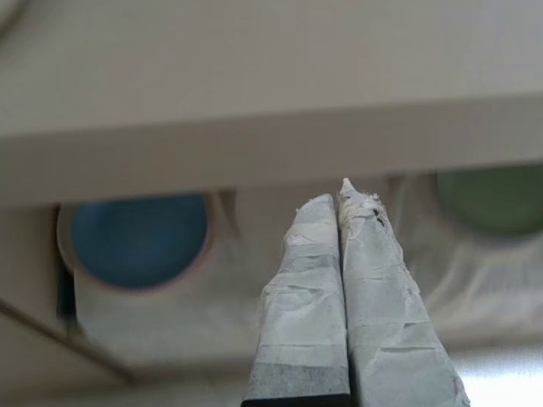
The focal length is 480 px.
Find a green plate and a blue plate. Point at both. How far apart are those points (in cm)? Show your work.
Green plate: at (505, 197), depth ≈ 69.9 cm
Blue plate: at (137, 238), depth ≈ 69.3 cm
Difference across the image ≈ 53.4 cm
Depth difference = 69.9 - 69.3 = 0.6 cm
Straight-line distance = sqrt(difference across the image^2 + depth difference^2) = sqrt(53.4^2 + 0.6^2) = 53.4 cm
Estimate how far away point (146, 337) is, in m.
0.697
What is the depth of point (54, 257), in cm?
67.4
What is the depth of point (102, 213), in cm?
69.6
